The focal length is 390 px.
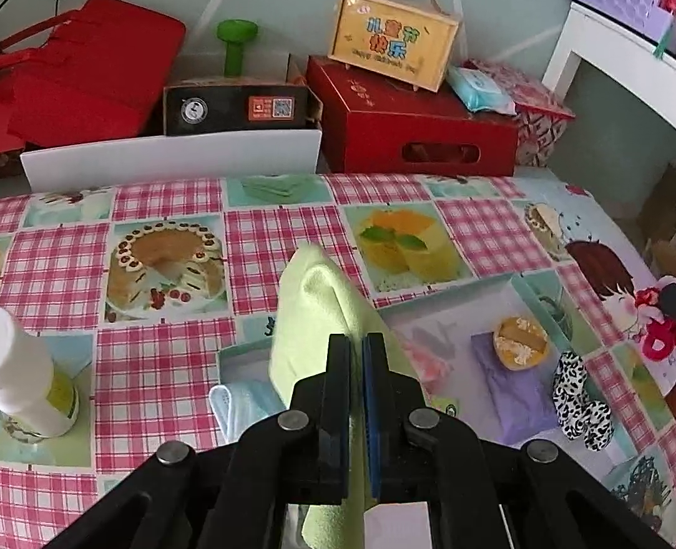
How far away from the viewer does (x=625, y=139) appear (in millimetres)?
1007

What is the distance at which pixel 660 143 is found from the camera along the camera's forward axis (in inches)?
41.86

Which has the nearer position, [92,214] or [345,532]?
[345,532]

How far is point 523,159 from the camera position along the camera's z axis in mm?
711

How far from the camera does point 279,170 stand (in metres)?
0.465

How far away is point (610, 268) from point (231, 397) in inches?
19.06

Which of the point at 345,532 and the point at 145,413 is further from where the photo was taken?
the point at 145,413

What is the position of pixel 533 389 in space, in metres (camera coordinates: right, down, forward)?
(0.162, 0.099, 0.280)

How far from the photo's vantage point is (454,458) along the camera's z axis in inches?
2.67

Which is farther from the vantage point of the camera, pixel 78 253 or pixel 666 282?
pixel 78 253

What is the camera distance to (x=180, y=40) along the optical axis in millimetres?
471

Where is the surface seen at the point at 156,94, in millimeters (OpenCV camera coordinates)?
(-216, -207, 379)

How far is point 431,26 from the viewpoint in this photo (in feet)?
1.597

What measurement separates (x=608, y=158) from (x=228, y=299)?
134.9cm

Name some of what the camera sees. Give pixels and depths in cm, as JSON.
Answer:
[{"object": "pale green soft cloth", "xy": [318, 317], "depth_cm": 13.3}, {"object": "lilac pouch", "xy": [514, 395], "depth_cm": 27.8}]

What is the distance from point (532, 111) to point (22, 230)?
81.5cm

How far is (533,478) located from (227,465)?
62 mm

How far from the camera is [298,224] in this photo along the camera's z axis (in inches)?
15.08
